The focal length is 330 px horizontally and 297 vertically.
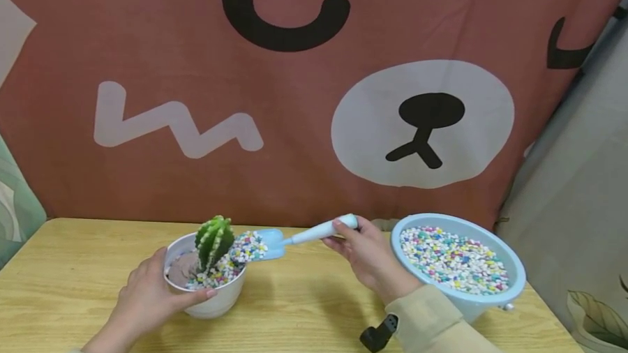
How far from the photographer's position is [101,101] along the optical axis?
520mm

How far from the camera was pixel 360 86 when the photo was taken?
566 millimetres

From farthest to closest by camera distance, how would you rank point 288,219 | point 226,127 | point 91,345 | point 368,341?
point 288,219, point 226,127, point 368,341, point 91,345

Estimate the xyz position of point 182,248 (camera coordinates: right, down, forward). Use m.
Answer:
(-0.217, 0.131, 0.526)

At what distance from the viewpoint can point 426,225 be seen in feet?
1.956

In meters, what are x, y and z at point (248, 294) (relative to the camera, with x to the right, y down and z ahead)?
(-0.116, 0.233, 0.570)

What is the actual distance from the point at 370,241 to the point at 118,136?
46.5cm

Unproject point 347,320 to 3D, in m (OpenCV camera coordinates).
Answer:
(0.057, 0.269, 0.549)

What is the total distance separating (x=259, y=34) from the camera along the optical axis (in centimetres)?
49.4

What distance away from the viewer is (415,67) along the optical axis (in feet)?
1.800

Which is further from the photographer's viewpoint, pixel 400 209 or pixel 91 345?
pixel 400 209

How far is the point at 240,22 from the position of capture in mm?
477

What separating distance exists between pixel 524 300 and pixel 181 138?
72.7 centimetres

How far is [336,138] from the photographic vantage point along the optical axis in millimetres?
614

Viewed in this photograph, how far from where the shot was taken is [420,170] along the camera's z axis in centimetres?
66.6

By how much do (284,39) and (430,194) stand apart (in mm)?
457

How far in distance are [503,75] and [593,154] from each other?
214mm

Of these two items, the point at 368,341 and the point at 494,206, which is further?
the point at 494,206

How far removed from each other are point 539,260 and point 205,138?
70.3cm

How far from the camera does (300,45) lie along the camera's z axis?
0.513 meters

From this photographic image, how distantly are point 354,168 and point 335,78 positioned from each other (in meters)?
0.195

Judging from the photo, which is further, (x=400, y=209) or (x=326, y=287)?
(x=400, y=209)

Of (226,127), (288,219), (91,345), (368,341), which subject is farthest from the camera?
(288,219)
